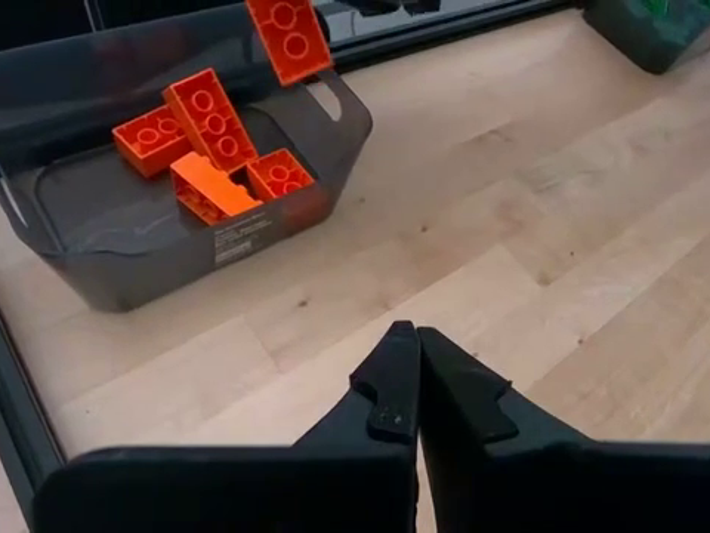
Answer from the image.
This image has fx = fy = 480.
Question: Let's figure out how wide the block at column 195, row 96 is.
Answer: about 3.7 centimetres

